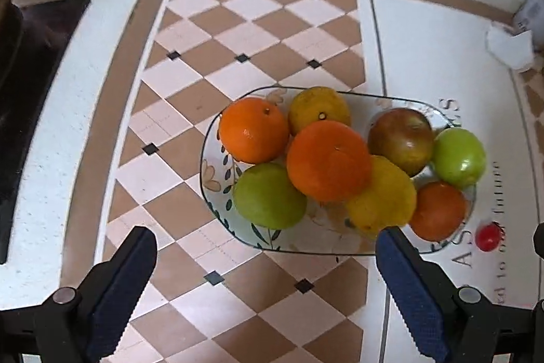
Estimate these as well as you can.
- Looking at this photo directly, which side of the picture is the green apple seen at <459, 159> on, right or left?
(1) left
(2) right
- (2)
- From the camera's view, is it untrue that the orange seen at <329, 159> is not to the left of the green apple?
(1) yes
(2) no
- (1)
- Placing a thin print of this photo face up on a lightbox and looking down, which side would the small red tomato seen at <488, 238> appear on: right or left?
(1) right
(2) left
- (1)
